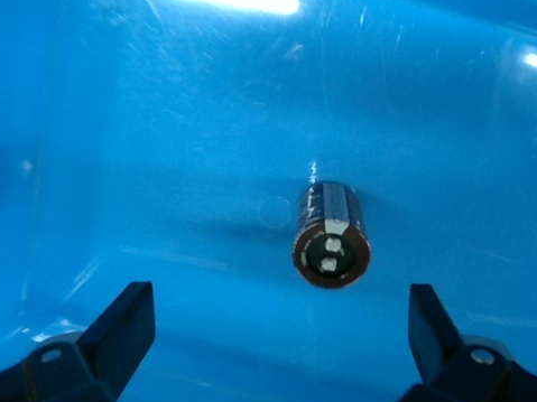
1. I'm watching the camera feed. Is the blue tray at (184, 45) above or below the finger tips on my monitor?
above
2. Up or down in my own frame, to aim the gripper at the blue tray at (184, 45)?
up
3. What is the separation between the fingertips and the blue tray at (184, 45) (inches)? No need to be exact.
5 in
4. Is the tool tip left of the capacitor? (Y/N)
Y
